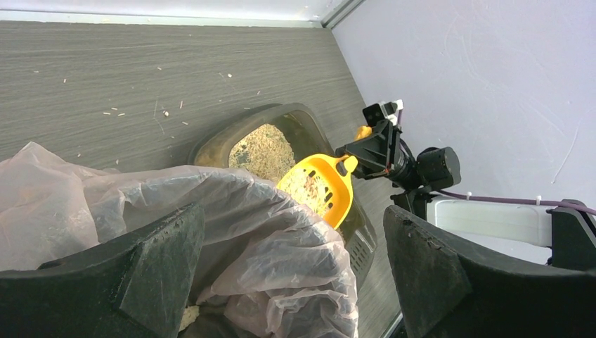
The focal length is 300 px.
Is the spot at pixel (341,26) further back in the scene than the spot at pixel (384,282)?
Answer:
Yes
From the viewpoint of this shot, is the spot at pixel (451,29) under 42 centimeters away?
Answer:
No
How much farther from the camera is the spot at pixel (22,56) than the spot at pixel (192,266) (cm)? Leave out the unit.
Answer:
24.7
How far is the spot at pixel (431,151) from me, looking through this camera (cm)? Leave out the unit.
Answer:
54.0
